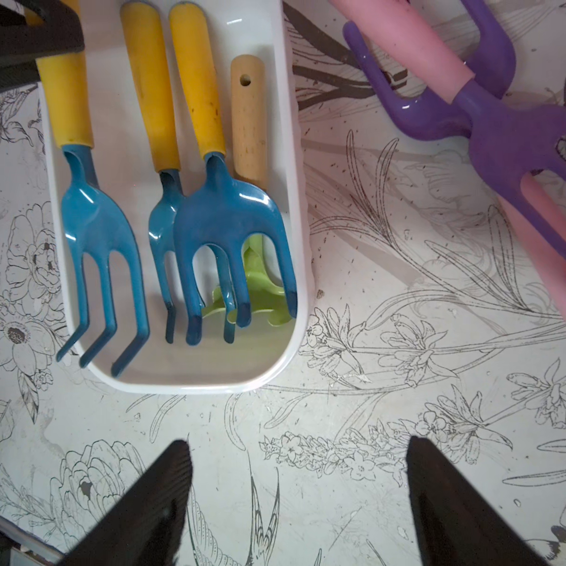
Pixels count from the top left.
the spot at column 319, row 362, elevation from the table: 0 in
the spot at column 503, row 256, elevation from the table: 0 in
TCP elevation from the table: 5 in
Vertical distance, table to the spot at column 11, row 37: 5 in
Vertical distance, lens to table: 9 in
